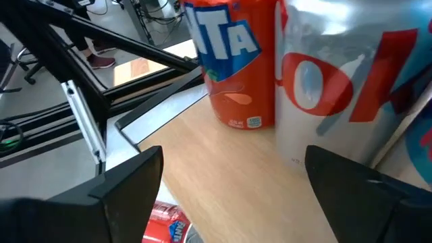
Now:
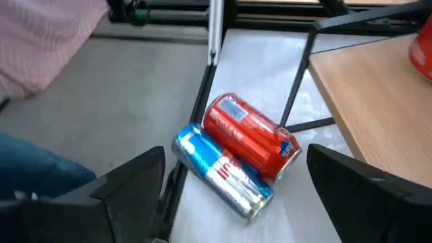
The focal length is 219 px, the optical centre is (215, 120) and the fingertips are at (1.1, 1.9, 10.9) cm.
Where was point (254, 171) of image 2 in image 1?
out of view
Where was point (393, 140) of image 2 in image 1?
[221, 200]
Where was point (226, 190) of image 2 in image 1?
out of view
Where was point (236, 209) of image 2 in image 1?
out of view
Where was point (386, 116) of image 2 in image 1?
[212, 178]
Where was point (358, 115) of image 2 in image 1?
[189, 191]
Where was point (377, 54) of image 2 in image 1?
[193, 116]
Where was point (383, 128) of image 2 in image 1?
[211, 193]
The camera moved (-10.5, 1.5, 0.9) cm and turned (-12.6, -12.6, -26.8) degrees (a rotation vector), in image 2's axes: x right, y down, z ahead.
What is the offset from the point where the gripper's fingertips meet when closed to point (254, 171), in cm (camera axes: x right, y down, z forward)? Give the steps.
Match in image 1: out of view, so can't triangulate
Estimated depth ≈ 25.7 cm
Right of the camera = (x − centre x) × depth / focal length = (254 − 215) × 25.7 / 219 = 4.6 cm
Down from the camera = (y − centre y) × depth / focal length = (171 − 120) × 25.7 / 219 = 6.0 cm
From the fingertips = (right, down, depth) − fingertips = (4.6, 6.0, 25.7) − (1.1, 1.9, 10.9) = (3.5, 4.1, 14.8) cm
Between the fingers? no
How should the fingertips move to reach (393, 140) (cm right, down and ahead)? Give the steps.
Match in image 1: (221, 200)
Lens distortion: small
With the camera's turn undone = (221, 200) rotated by (12.6, 12.6, 26.8) degrees = (242, 156)
Shift in x = 242 − 393 = -151 px
Pixels from centre = 242 − 215 = 27 px
Depth = (focal length × move right − pixels from centre × move ahead) / shift = (219 × (-10.5) − 27 × 0.9) / (-151) = (-2299.5 − 24.3) / (-151) = -2323.8 / (-151) = 15.4 cm
Right of the camera ≈ 12.8 cm
Down from the camera ≈ 1.4 cm
From the fingertips = (right, down, depth) − fingertips = (12.8, 1.4, 15.4) − (1.1, 1.9, 10.9) = (11.7, -0.5, 4.5) cm
Between the fingers? no
